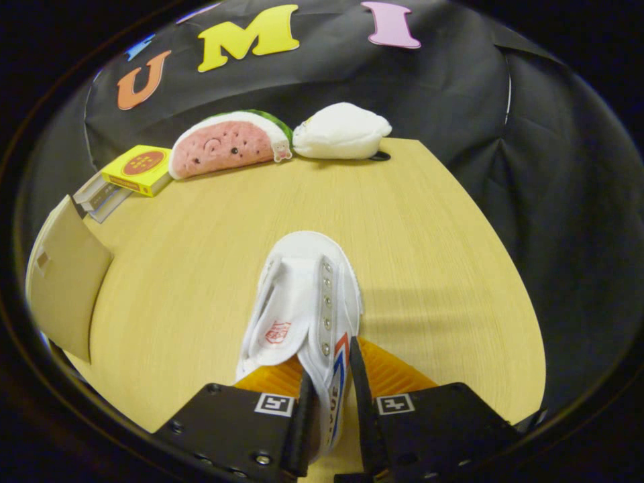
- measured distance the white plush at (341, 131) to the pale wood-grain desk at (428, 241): 0.276 m
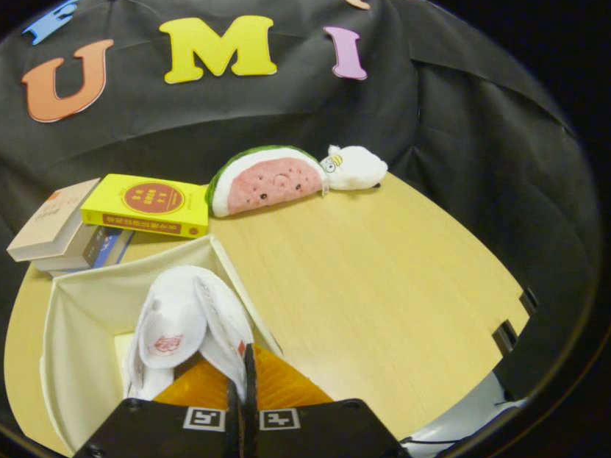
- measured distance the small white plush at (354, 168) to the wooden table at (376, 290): 0.379 m
